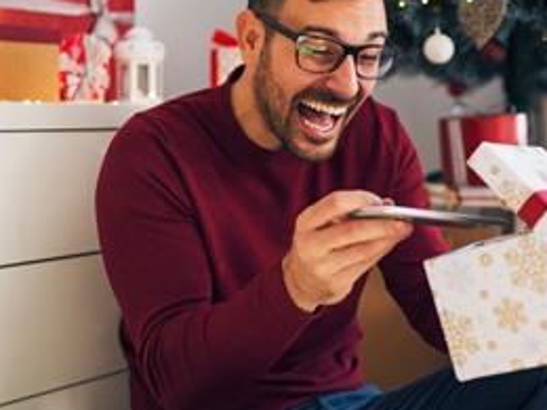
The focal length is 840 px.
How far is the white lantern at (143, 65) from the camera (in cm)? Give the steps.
Opposite edges: (139, 26), (139, 104)
True size ≈ 13.5 cm
Apparent size = 104 - 26 = 78 px
Distance from the camera = focal length × true size / apparent size = 840 × 13.5 / 78 = 145.4 cm
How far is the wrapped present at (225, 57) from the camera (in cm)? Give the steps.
Opposite edges: (219, 28), (219, 85)
True size ≈ 10.7 cm
Apparent size = 85 - 28 = 57 px
Distance from the camera = focal length × true size / apparent size = 840 × 10.7 / 57 = 157.7 cm
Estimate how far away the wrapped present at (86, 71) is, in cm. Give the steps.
Opposite edges: (86, 33), (86, 100)
True size ≈ 11.7 cm
Apparent size = 100 - 33 = 67 px
Distance from the camera = focal length × true size / apparent size = 840 × 11.7 / 67 = 146.7 cm
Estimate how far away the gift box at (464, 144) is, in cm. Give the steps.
Opposite edges: (438, 140), (527, 140)
True size ≈ 19.4 cm
Apparent size = 527 - 438 = 89 px
Distance from the camera = focal length × true size / apparent size = 840 × 19.4 / 89 = 183.1 cm
